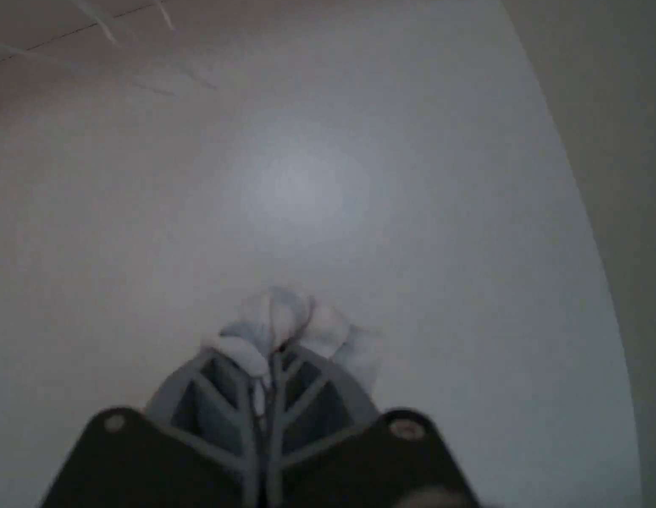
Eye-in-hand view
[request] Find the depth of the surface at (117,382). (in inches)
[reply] 19.0 in
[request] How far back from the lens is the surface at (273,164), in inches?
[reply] 20.1 in
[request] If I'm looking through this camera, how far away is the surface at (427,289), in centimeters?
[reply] 50.3 cm
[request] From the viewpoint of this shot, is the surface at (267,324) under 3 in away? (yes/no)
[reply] no
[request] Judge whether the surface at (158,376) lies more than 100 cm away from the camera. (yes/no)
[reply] no
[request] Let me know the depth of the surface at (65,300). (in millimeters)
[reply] 489 mm
